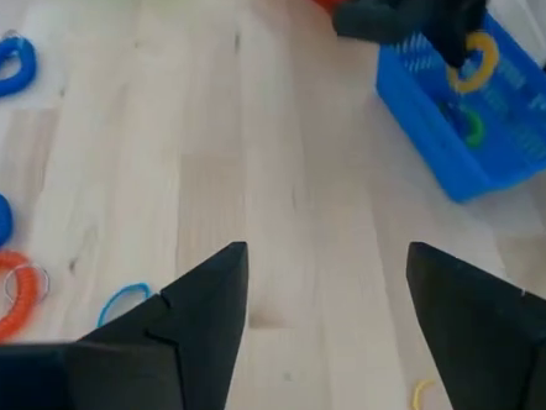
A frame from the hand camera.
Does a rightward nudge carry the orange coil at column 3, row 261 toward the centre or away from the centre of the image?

toward the centre

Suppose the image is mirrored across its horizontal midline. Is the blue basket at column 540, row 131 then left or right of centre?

right

